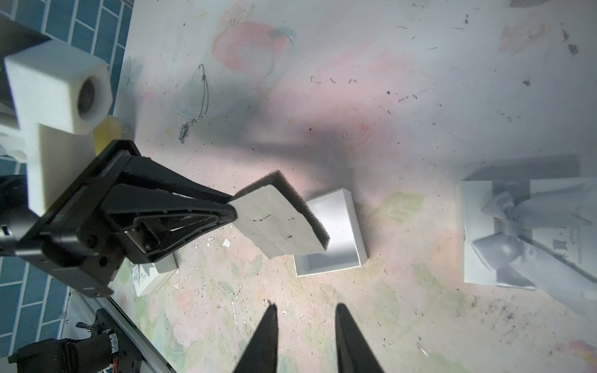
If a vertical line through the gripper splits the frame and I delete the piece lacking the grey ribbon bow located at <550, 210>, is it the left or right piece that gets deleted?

Left.

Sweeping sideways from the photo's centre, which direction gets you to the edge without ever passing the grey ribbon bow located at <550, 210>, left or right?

Left.

